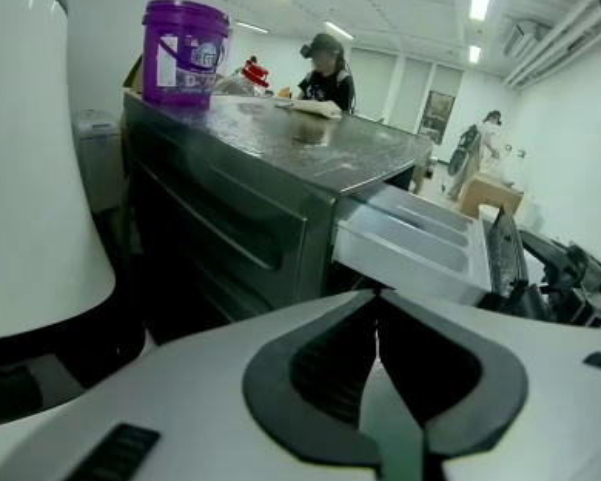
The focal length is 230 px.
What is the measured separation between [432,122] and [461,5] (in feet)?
7.801

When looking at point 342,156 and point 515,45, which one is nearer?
point 342,156

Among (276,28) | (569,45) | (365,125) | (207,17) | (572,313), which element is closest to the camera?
(572,313)

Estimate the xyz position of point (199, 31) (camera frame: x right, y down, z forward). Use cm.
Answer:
(-19.8, -32.6, 29.8)

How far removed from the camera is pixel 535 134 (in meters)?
2.011

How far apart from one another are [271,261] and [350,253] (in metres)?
0.083

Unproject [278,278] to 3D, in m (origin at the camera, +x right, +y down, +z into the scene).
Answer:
(-0.023, 0.038, 0.249)

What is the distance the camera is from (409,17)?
251.6cm

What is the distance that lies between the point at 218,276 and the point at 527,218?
2715mm

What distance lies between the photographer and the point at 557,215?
1302 mm

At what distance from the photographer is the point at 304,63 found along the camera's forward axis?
390.6 cm

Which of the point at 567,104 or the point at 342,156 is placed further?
the point at 567,104

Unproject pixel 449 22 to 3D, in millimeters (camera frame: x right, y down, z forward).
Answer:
(2202, -3495, 2134)

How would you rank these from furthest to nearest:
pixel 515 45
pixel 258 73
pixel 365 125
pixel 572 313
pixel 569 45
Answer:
pixel 515 45
pixel 569 45
pixel 258 73
pixel 365 125
pixel 572 313

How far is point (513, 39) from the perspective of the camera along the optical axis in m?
1.477

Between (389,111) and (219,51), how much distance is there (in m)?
4.599

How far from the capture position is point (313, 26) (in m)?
3.577

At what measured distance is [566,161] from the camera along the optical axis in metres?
1.227

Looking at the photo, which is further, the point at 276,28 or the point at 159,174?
the point at 276,28

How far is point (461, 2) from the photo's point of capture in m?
1.336

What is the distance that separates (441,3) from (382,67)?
1.909m

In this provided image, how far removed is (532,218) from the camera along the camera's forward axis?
161.5 centimetres

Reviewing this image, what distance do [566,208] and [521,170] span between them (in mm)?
1748
